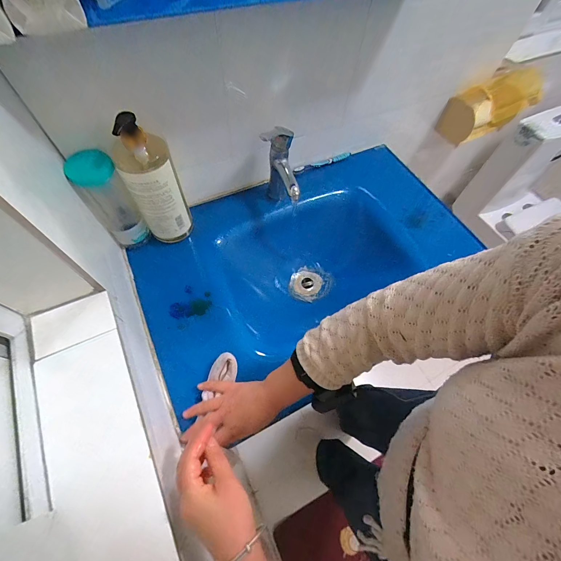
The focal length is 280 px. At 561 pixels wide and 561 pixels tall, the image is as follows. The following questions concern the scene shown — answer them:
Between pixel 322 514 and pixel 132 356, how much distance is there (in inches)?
40.44

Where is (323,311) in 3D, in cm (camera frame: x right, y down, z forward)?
(11.4, 8.3, 74.5)

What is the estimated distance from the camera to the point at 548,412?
0.176 m

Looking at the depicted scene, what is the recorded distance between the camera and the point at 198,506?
0.941 feet

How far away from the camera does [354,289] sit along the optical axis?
2.537 ft

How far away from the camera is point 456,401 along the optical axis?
239mm

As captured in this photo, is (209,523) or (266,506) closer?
(209,523)

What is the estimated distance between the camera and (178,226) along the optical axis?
0.607 m

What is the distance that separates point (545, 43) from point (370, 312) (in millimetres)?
1342

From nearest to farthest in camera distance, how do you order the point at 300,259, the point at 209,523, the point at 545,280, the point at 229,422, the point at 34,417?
the point at 545,280 < the point at 209,523 < the point at 34,417 < the point at 229,422 < the point at 300,259

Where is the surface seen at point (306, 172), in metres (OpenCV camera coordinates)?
(0.070, -0.296, 0.764)

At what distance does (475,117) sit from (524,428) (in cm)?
98.2

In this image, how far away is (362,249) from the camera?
776 mm

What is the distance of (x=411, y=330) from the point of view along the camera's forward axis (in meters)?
0.300

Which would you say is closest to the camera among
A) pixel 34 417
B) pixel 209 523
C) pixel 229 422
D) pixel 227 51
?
pixel 209 523

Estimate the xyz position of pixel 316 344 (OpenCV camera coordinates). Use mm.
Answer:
(50, 89, 388)

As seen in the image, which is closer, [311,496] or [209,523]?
[209,523]

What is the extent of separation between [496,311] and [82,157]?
0.593m

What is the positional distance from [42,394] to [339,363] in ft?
1.273

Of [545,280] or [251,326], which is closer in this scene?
[545,280]

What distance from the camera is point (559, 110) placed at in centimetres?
104.1

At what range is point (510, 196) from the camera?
1.244m

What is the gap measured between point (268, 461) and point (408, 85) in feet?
4.449
